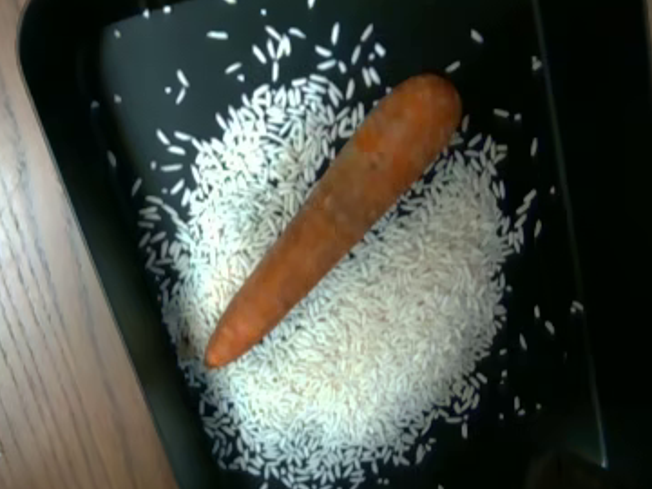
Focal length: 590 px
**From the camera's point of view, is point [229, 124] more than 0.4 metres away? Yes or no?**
No

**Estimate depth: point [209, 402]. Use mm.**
Close to 230 millimetres.

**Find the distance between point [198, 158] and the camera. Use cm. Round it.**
21 centimetres, roughly.

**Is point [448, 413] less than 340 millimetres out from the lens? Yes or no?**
Yes

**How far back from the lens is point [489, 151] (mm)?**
Depth: 237 millimetres.

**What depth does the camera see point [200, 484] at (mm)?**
The depth is 228 millimetres.

